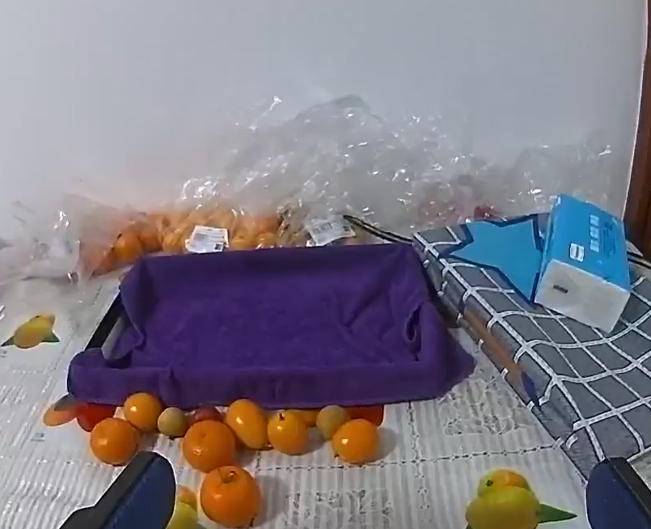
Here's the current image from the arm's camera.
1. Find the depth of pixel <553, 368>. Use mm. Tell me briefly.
Seen from the camera, pixel <553, 368> lies at a depth of 353 mm.
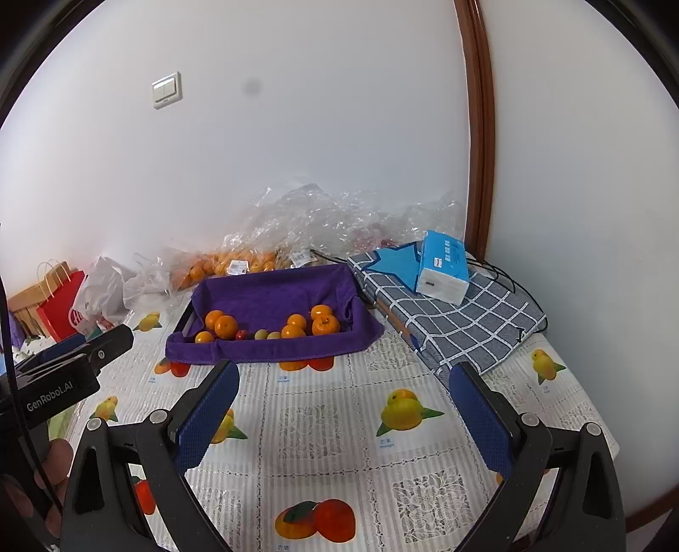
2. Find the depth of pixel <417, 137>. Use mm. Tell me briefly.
Seen from the camera, pixel <417, 137> lies at a depth of 569 mm.
